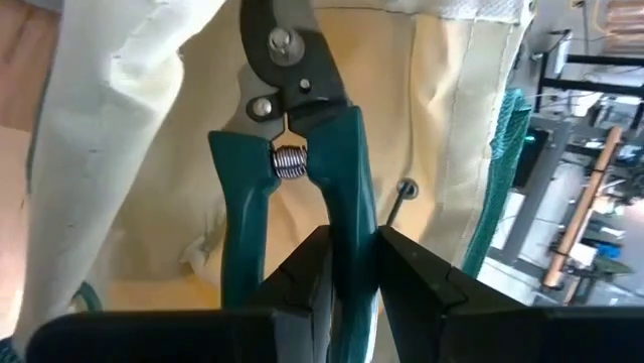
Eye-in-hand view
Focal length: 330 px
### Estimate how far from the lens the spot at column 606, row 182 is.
285.2 cm.

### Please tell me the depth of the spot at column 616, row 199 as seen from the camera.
280.8 cm.

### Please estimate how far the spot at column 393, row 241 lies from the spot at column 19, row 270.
18.6 cm.

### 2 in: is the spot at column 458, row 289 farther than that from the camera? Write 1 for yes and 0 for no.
1

